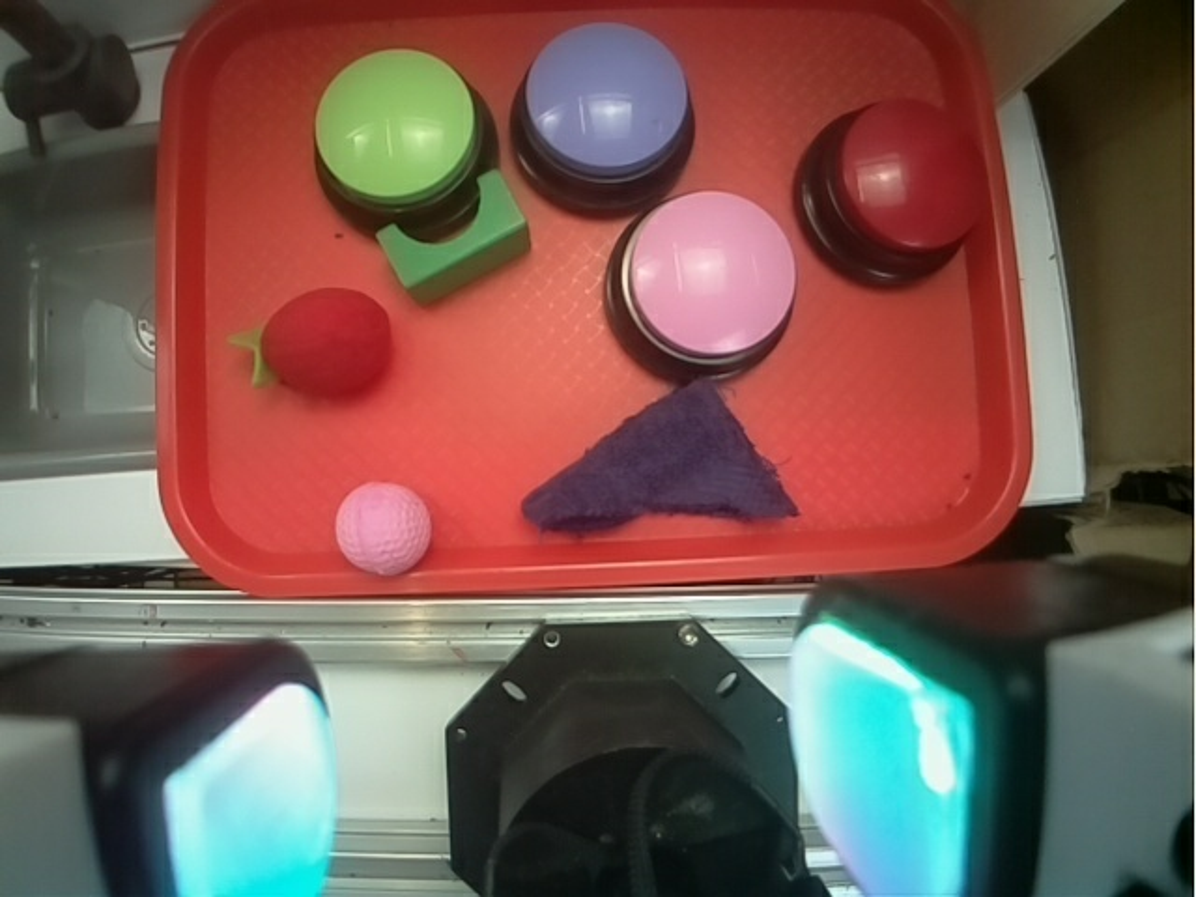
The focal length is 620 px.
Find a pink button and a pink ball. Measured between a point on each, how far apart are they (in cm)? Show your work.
Pink button: at (709, 279), depth ≈ 26.4 cm
Pink ball: at (384, 526), depth ≈ 25.8 cm
Offset in the image plane ≈ 17.4 cm
Depth offset = 26.4 - 25.8 = 0.6 cm
Total distance = √(offset in the image plane² + depth offset²) = √(17.4² + 0.6²) = 17.4 cm
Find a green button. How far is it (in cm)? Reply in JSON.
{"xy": [397, 122], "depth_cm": 26.0}
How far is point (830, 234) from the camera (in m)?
0.28
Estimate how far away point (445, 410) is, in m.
0.29
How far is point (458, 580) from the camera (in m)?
0.27
